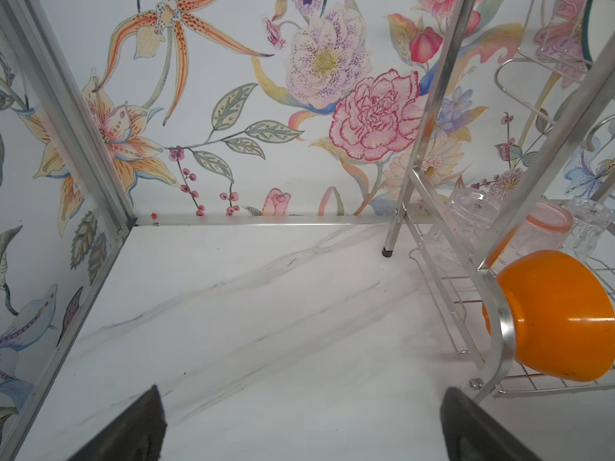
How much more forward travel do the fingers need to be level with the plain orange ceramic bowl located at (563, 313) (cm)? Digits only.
12.7
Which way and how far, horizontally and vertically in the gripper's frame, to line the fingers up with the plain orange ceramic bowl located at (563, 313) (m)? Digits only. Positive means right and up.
0.225, -0.070
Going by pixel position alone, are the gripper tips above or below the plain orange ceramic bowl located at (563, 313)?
below
